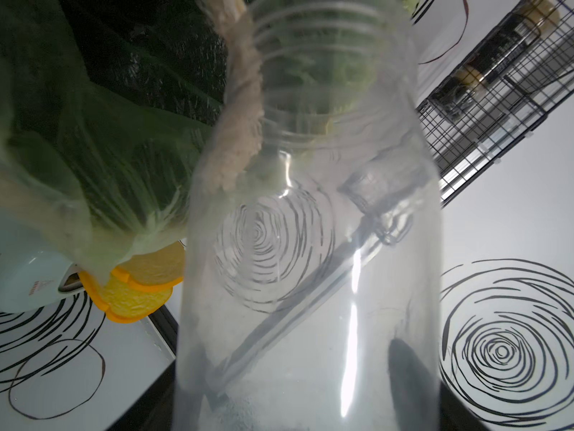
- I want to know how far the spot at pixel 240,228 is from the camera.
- 0.078m
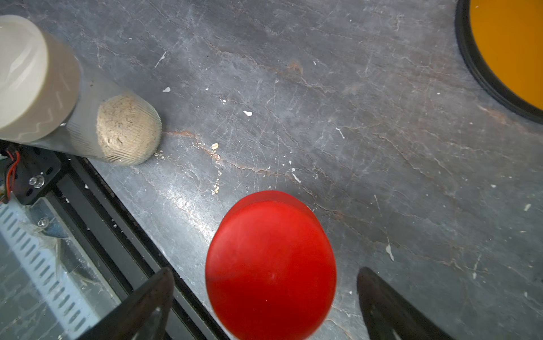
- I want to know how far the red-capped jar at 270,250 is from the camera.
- 0.083m
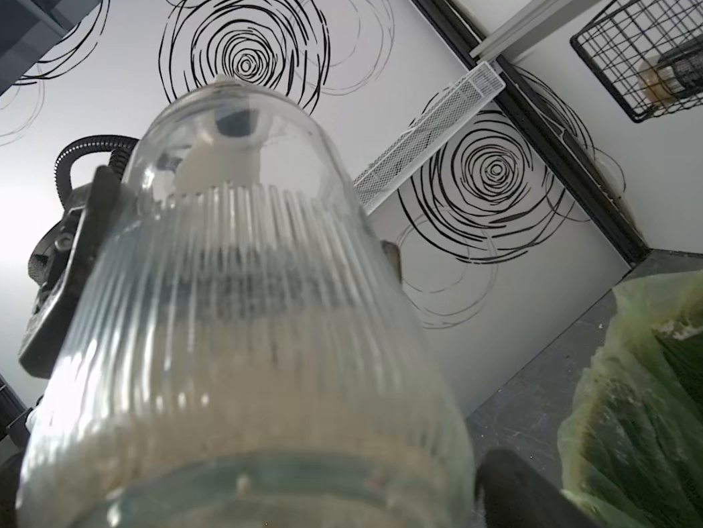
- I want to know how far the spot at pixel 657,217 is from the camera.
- 0.835m
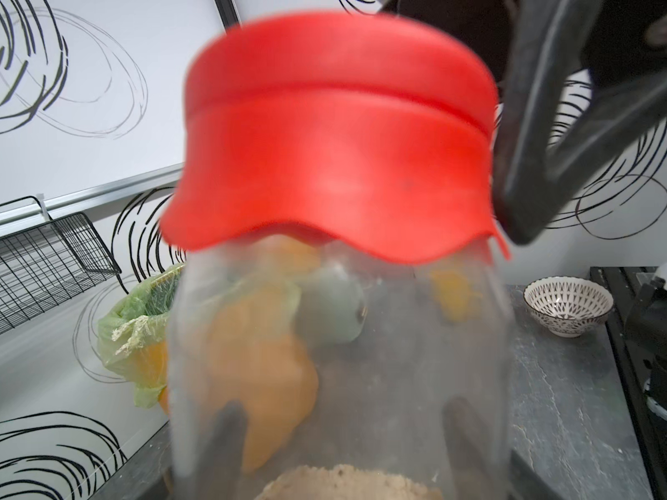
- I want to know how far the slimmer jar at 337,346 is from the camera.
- 0.064m
